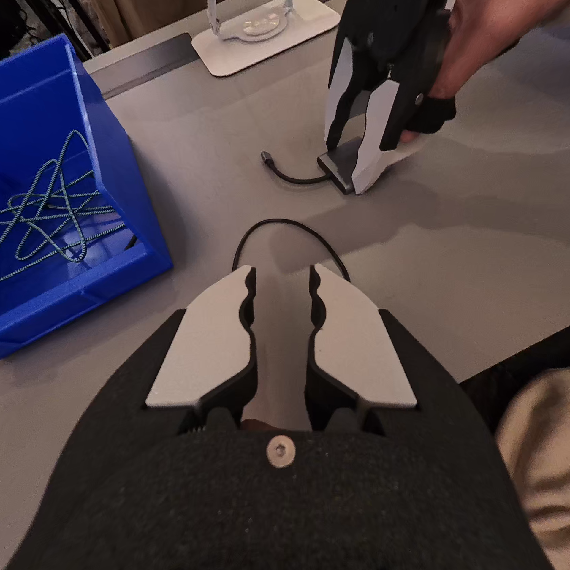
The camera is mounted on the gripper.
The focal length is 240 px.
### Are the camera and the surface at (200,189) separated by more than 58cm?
no

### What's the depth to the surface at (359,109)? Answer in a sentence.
It's about 23.7cm away.

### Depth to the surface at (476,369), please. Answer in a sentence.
It's roughly 16.6cm from the lens.

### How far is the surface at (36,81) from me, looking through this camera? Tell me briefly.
Close to 27.8cm.

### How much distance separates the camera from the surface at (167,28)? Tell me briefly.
Depth: 47.5cm.

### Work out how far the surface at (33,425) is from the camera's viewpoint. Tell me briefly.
19.9cm.

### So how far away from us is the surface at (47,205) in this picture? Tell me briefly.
Approximately 29.7cm.

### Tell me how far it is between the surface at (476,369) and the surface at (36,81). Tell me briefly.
Looks like 52.7cm.

